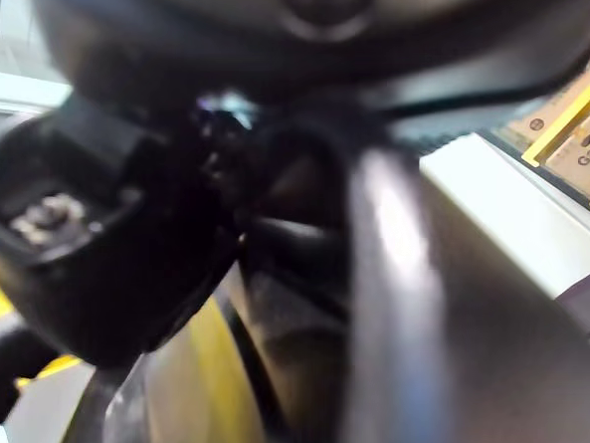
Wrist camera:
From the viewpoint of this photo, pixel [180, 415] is 8.1cm away.
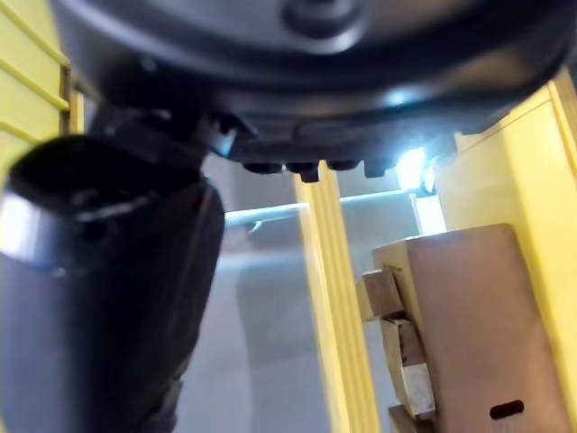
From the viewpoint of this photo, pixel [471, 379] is 54.8cm away.
